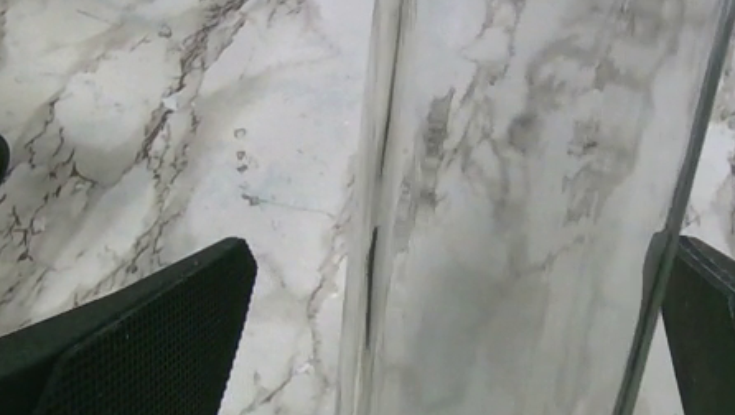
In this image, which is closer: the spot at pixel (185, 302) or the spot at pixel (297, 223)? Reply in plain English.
In the depth comparison of the spot at pixel (185, 302) and the spot at pixel (297, 223), the closer one is the spot at pixel (185, 302).
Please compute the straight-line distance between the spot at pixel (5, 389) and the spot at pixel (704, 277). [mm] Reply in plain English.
The real-world distance between the spot at pixel (5, 389) and the spot at pixel (704, 277) is approximately 100 millimetres.
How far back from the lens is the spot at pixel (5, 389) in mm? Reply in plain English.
Relative to the camera, the spot at pixel (5, 389) sits at a depth of 82 millimetres.
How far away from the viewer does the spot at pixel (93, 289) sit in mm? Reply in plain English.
Judging by eye, the spot at pixel (93, 289) is 322 millimetres from the camera.
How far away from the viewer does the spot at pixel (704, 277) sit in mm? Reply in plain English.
The camera is separated from the spot at pixel (704, 277) by 114 millimetres.
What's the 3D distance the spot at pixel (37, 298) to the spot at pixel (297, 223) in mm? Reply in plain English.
As the crow flies, the spot at pixel (37, 298) to the spot at pixel (297, 223) is 108 millimetres.
